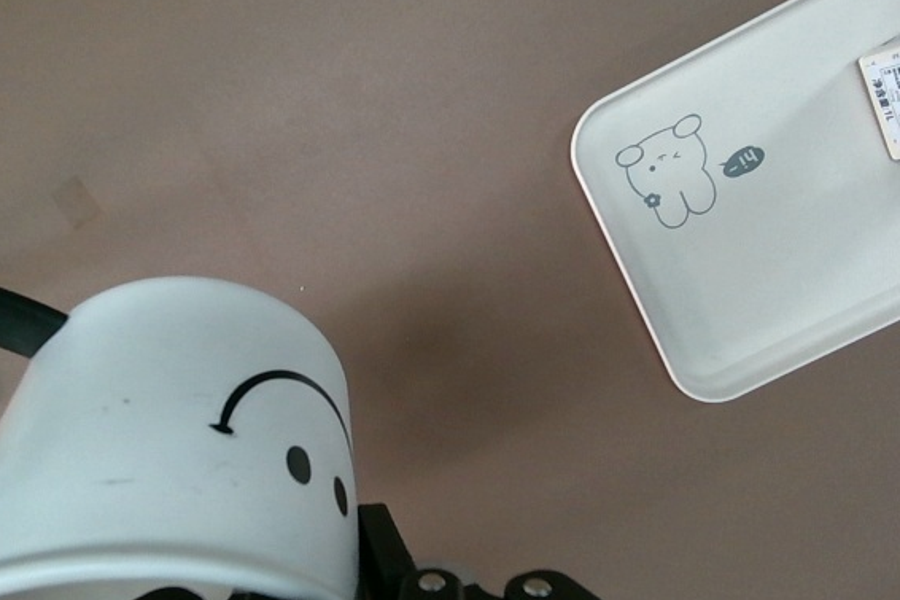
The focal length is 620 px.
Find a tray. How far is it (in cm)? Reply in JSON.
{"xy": [757, 237], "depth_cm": 40.5}
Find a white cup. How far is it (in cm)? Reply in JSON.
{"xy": [170, 449], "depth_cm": 11.5}
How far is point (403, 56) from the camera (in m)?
0.393
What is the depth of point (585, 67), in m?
0.392
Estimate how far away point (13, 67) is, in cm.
39.8
